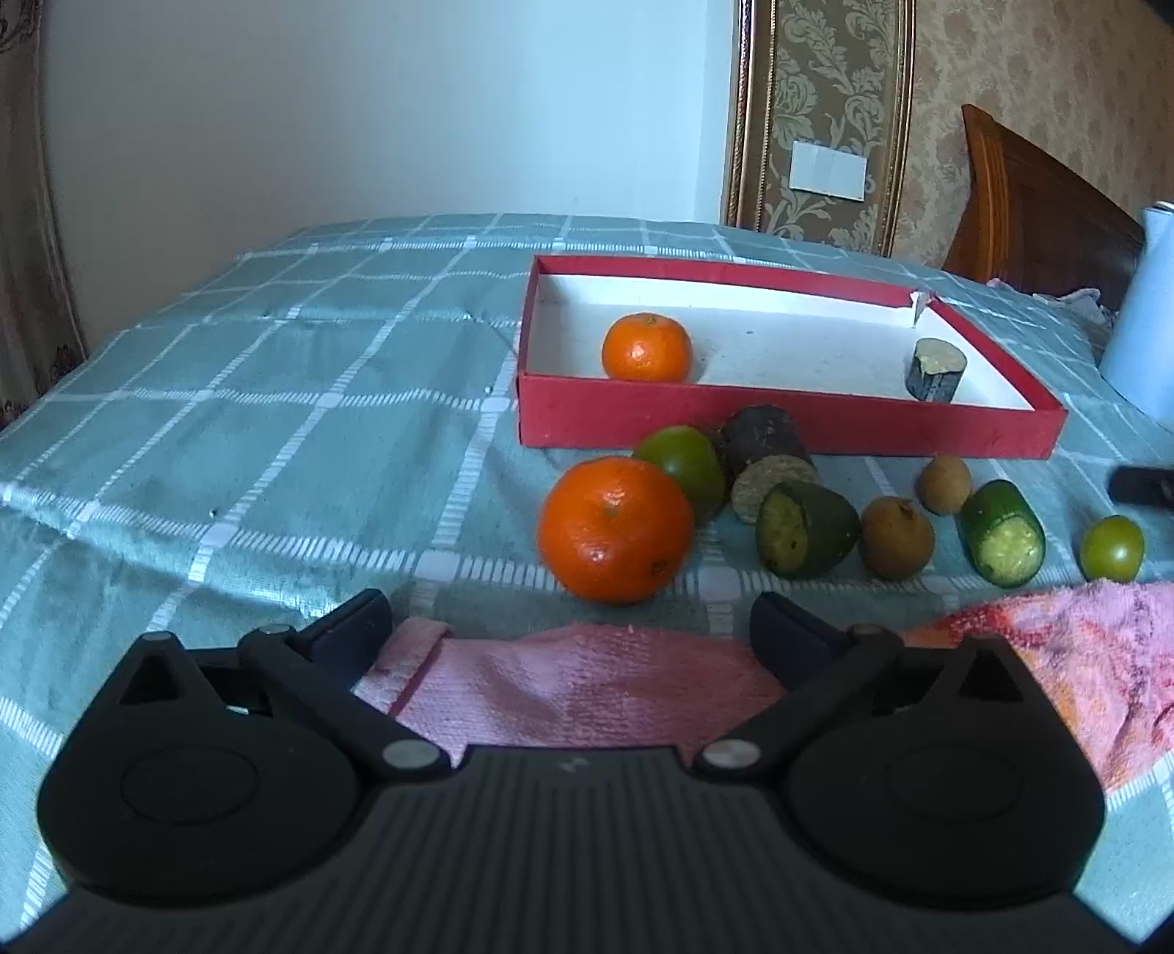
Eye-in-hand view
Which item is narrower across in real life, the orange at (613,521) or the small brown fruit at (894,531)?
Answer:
small brown fruit
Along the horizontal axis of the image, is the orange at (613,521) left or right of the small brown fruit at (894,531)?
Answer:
left
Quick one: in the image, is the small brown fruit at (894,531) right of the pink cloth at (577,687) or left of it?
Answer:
right
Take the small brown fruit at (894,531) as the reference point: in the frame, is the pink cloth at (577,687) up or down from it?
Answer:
down
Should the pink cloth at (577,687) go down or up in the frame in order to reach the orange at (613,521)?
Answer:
up
